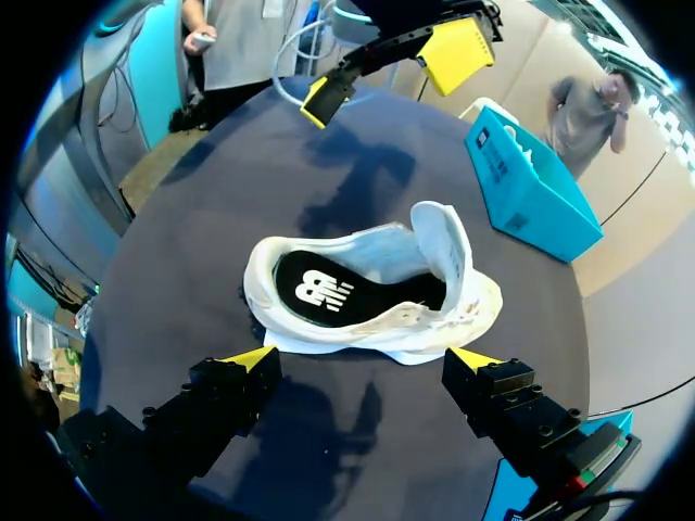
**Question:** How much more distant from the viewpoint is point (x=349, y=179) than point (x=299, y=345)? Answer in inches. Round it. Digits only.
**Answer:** 6

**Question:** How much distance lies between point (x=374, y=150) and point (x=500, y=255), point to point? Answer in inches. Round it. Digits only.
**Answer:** 13

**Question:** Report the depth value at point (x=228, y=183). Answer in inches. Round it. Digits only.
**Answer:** 12

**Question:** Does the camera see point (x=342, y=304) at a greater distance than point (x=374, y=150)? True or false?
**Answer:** False

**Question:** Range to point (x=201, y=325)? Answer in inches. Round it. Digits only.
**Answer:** 8

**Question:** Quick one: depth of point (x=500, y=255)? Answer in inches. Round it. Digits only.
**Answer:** 14

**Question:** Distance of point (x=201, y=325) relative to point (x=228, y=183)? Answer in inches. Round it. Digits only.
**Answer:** 9

